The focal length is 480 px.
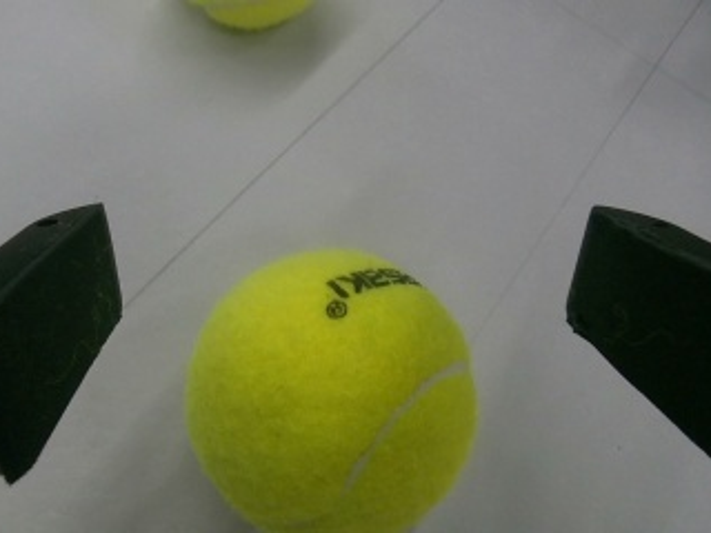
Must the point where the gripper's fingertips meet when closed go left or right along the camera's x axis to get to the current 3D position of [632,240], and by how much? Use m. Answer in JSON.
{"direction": "right", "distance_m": 0.049}

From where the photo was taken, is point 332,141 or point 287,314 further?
point 332,141

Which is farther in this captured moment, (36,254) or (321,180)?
(321,180)

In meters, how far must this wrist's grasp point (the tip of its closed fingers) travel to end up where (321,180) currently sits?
0.071

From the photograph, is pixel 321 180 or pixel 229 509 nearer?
pixel 229 509

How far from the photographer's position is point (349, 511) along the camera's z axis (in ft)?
0.287

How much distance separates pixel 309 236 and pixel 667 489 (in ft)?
0.457

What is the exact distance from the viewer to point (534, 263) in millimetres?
180

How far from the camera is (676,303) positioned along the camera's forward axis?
0.074 metres

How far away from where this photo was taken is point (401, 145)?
0.611ft

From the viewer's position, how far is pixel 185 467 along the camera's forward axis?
0.131m

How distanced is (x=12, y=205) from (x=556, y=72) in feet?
0.723

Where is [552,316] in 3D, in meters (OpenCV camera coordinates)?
(0.068, 0.017, 0.174)

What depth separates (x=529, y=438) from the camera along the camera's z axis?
0.512 ft

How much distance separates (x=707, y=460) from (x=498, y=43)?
6.95 inches

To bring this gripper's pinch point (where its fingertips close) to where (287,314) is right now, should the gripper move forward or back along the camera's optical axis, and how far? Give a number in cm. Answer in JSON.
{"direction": "back", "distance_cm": 1.7}

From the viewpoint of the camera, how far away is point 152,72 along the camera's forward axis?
0.575 feet

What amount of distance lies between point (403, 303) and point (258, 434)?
37mm

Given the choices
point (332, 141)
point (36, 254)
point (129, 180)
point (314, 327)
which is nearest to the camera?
point (36, 254)

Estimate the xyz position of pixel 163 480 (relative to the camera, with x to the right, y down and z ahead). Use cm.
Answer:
(-5.3, 5.9, 12.8)

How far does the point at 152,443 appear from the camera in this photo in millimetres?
131

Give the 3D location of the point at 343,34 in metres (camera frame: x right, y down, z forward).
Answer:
(-0.005, -0.097, 0.200)

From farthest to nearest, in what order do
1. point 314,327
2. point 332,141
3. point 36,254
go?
point 332,141 → point 314,327 → point 36,254

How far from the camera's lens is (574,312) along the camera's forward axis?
0.306ft

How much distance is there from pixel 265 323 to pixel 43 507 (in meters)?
0.089

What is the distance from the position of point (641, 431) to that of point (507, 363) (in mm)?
48

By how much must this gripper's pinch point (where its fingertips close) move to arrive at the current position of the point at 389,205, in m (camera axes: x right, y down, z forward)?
(0.017, -0.017, 0.068)
